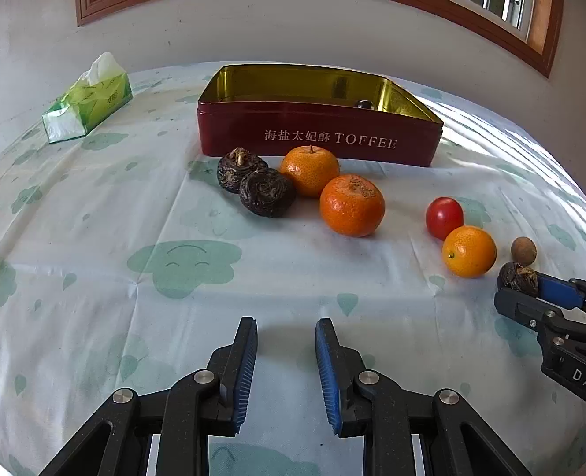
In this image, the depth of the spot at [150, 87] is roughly 40.6cm.
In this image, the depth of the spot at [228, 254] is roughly 15.8cm.
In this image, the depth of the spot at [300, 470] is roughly 8.3cm.
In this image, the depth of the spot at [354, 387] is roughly 7.3cm.
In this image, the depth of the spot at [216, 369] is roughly 8.1cm.
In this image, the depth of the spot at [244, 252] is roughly 16.0cm.
